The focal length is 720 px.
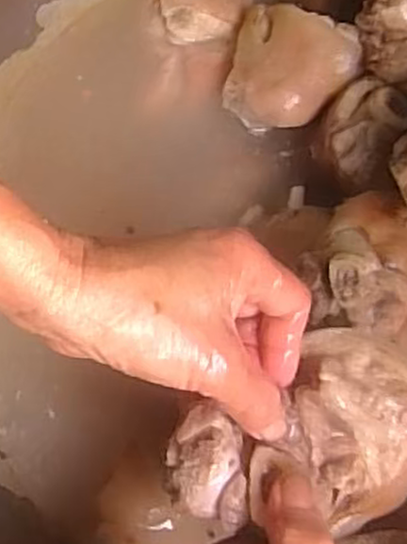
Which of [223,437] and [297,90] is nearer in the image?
[223,437]

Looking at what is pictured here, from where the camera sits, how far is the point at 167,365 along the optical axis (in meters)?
0.25

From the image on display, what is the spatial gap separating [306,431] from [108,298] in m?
0.10

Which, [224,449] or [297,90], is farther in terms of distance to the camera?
[297,90]

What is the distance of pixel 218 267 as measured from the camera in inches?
10.19

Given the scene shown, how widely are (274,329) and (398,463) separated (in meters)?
0.07

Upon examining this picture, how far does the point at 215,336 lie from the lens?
25.3 centimetres

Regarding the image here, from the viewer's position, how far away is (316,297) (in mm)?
375

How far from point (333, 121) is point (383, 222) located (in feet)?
0.30

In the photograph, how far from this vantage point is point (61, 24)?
1.540 ft

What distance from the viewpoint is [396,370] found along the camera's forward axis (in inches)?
11.67

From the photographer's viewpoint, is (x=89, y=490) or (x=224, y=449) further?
(x=89, y=490)

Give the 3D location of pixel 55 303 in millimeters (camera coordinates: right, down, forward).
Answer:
(-49, 10, 233)

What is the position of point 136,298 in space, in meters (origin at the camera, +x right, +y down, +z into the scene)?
(-0.023, 0.008, 0.240)

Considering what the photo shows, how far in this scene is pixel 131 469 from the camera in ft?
1.39

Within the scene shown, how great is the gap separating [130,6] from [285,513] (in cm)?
35.8

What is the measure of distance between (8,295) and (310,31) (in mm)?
280

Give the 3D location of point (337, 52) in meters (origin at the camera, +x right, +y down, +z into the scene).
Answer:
(0.078, -0.129, 0.420)

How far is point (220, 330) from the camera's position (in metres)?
0.26

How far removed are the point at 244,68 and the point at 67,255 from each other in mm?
260

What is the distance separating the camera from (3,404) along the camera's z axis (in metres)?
0.42
